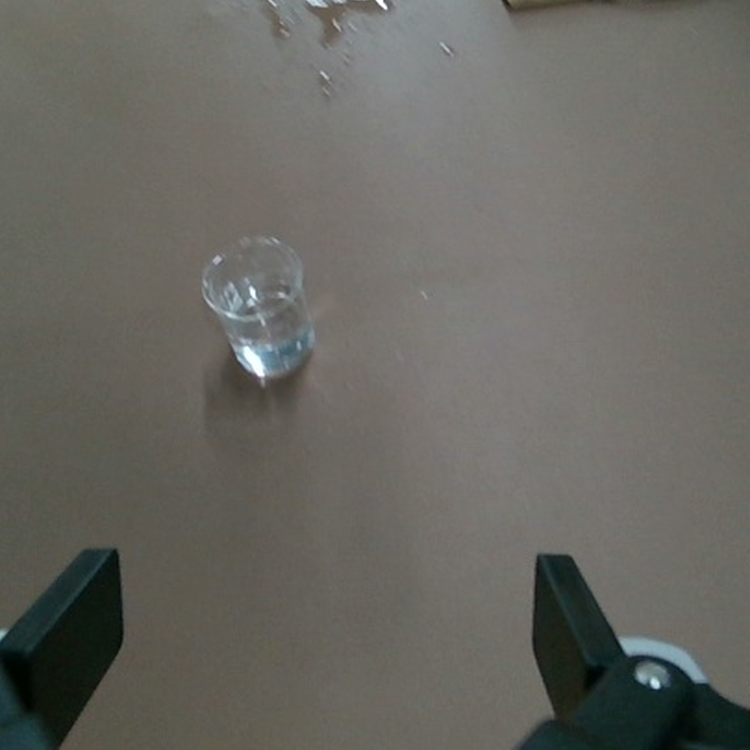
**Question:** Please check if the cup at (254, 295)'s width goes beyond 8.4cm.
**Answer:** no

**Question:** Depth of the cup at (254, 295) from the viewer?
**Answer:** around 40.7cm

